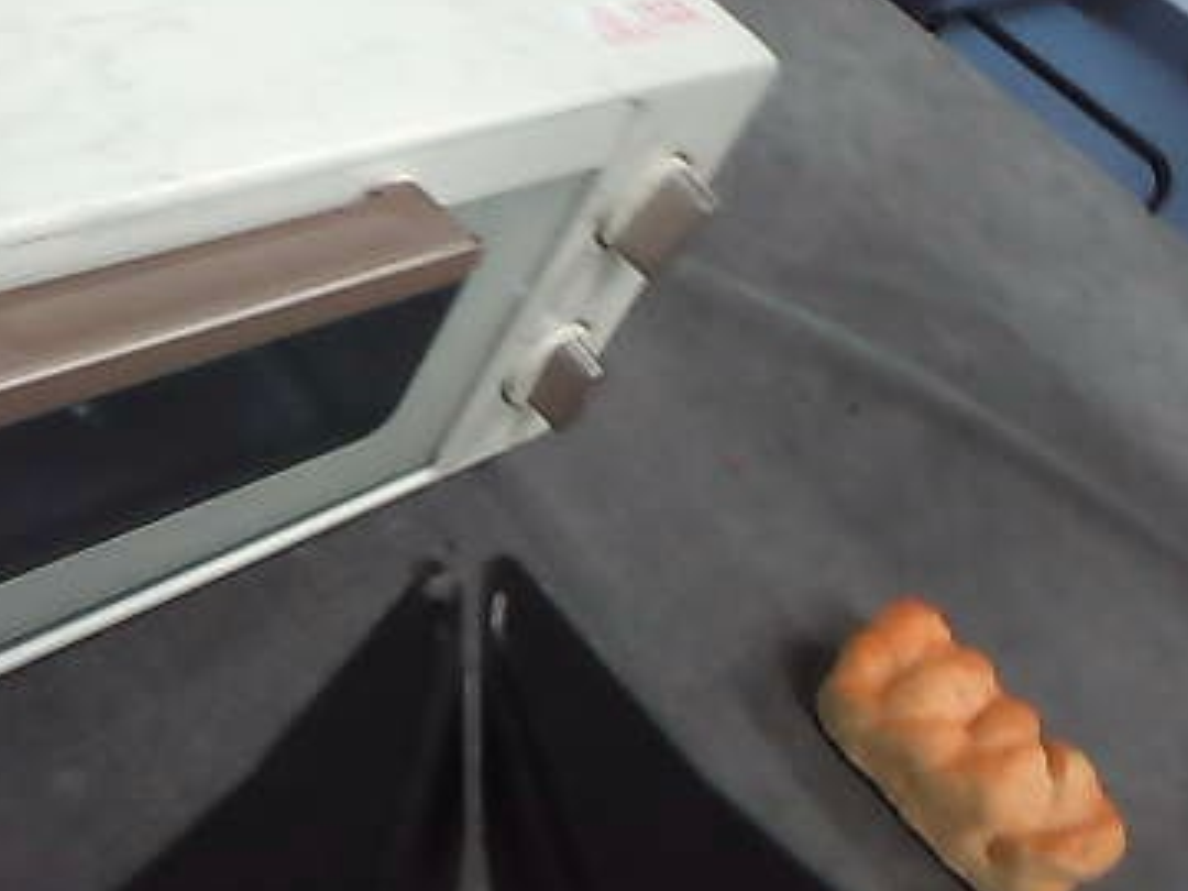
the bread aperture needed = 6.0 centimetres.
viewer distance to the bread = 49.9 centimetres.
